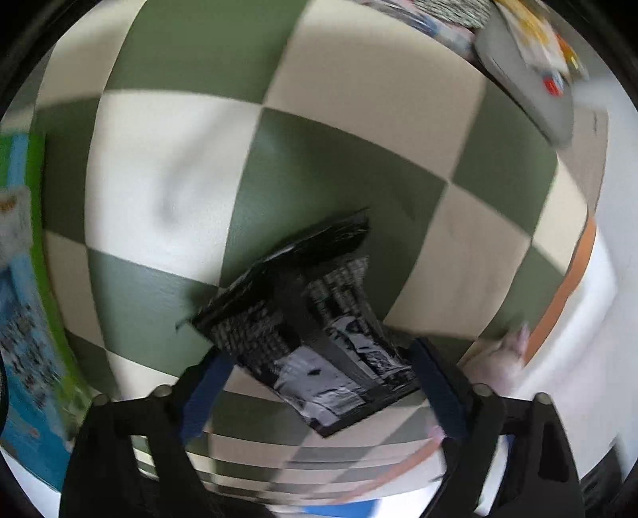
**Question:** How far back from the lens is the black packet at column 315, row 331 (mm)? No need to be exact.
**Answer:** 90 mm.

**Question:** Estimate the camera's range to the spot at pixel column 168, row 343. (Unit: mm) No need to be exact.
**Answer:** 102 mm.

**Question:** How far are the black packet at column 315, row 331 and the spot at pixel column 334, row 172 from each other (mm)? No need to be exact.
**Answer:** 57 mm.

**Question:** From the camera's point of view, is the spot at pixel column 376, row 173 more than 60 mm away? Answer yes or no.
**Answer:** Yes.

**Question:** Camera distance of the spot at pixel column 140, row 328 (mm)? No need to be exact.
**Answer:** 97 mm.

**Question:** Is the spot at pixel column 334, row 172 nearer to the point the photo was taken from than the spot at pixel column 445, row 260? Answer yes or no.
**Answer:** Yes.

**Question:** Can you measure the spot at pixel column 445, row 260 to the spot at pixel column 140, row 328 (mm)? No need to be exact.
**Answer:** 149 mm.

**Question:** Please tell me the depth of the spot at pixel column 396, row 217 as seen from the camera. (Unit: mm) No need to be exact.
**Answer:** 87 mm.

